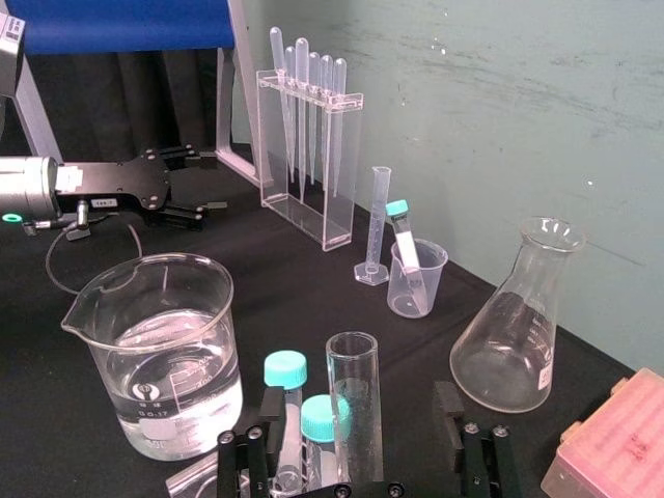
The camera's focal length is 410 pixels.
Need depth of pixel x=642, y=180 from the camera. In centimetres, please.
approximately 54.2 cm
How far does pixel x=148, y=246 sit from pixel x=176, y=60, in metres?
approximately 0.508 m
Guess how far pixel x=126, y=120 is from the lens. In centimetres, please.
approximately 101.8 cm
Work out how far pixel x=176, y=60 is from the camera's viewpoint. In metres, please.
approximately 0.832 m
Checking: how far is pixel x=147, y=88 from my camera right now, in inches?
approximately 37.4 in
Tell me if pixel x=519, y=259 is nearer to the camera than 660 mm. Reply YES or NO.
YES
